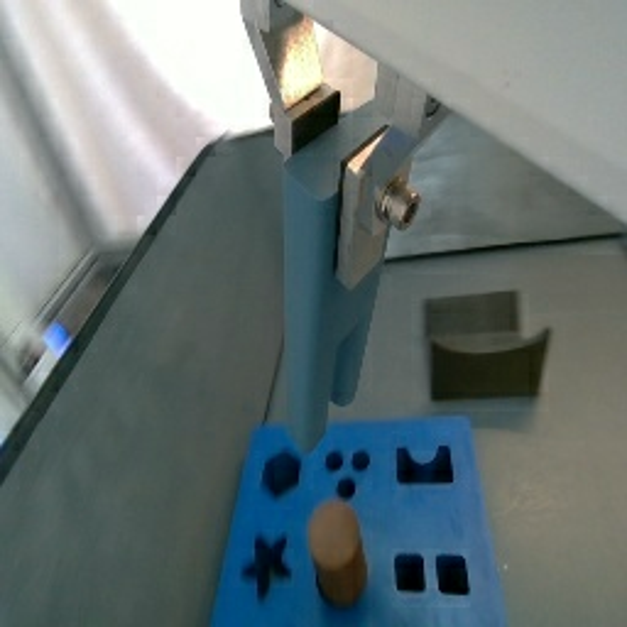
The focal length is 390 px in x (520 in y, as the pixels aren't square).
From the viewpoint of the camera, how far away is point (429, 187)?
631 millimetres

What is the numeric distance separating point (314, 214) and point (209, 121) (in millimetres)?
805

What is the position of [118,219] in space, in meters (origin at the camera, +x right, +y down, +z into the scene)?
(-0.483, -0.188, 0.984)

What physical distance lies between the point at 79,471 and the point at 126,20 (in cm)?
71.2

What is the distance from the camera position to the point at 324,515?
0.982 feet

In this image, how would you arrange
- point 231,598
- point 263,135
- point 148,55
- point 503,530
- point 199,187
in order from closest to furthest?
1. point 231,598
2. point 503,530
3. point 199,187
4. point 263,135
5. point 148,55

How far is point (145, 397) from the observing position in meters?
0.407

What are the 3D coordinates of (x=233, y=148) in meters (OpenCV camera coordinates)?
(-0.135, -0.235, 0.714)

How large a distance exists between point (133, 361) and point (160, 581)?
170mm

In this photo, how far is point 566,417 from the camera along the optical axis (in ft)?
1.357

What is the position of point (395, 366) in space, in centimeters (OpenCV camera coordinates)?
(11.8, 5.0, 50.9)

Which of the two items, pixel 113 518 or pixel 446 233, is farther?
pixel 446 233

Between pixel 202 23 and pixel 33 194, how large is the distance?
1.639 feet

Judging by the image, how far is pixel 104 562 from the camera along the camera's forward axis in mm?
323

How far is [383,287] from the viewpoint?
24.12 inches

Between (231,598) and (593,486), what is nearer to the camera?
(231,598)

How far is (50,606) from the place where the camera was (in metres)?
0.290

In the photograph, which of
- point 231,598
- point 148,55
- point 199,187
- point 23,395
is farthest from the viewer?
point 148,55

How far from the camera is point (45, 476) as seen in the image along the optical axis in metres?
0.322

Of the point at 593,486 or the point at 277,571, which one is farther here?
the point at 593,486

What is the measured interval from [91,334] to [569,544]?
486mm

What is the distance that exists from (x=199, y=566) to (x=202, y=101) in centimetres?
70.7

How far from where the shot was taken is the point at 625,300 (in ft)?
1.615
